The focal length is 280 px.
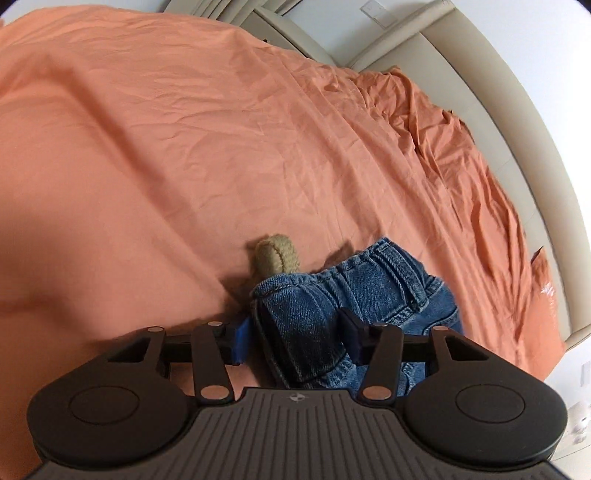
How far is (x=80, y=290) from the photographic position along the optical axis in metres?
0.070

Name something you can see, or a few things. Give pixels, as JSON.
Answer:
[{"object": "beige headboard", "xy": [517, 122]}]

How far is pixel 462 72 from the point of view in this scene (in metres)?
0.778

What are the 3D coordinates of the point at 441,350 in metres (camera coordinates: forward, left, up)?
(0.074, -0.046, -0.033)

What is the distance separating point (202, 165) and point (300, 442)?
5.12 inches

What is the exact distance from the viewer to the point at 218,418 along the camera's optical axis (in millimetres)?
50

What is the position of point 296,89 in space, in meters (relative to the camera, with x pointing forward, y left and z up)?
(0.265, 0.000, 0.173)

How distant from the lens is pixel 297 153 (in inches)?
8.10

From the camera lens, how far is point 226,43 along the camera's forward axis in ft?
0.685

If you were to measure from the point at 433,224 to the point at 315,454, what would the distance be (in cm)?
34.4

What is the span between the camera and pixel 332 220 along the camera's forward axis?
0.655ft

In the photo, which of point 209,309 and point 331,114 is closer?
point 209,309

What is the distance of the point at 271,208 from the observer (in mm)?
159

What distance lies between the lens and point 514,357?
2.060 ft

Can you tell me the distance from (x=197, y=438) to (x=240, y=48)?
0.306 metres

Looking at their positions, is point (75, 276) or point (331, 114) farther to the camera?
point (331, 114)

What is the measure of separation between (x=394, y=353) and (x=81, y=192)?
0.125m

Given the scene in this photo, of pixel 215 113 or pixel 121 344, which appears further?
pixel 215 113
